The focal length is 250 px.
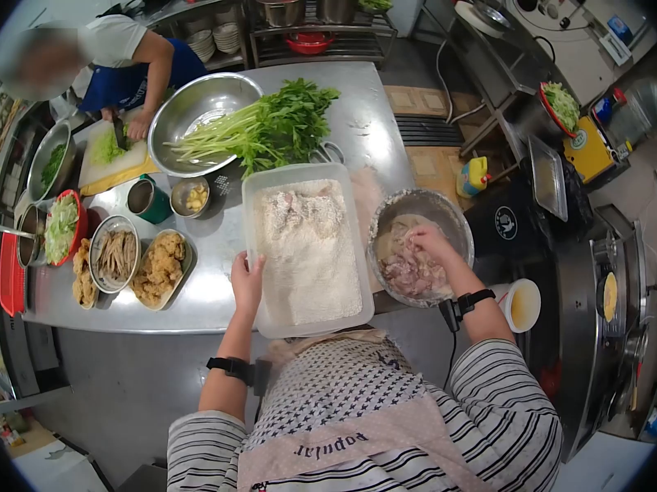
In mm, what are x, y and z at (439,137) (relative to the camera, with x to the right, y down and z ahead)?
(831, -803, 1636)

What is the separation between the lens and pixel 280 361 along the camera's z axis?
46.6cm

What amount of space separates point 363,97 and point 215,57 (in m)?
1.636

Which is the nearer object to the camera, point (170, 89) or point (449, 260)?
point (449, 260)

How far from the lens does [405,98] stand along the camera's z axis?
1632 mm

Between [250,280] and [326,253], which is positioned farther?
[326,253]

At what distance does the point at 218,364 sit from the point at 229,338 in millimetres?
53

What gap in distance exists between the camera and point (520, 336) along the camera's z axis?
1.366m

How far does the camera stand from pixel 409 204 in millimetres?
624

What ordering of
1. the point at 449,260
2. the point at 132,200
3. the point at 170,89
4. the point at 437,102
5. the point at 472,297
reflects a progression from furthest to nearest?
the point at 437,102 > the point at 170,89 > the point at 132,200 > the point at 449,260 > the point at 472,297

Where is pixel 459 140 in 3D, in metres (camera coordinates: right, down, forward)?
(1.020, -0.810, 1.649)

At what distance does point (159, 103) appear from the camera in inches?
23.79

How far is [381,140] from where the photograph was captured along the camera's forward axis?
2.287ft

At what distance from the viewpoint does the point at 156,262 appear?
0.537 metres

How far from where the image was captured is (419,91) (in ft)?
5.412

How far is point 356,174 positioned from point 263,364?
529 mm

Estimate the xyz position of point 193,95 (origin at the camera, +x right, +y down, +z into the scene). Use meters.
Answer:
(-0.394, -0.433, 0.563)

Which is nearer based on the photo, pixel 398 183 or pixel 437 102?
pixel 398 183

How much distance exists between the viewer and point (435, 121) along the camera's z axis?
1.652m

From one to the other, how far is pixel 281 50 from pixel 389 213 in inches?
72.69

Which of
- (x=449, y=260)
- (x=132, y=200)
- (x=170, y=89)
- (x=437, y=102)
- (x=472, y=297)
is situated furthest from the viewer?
(x=437, y=102)

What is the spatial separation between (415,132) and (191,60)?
1.514 metres

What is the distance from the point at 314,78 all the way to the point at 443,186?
1.174 metres
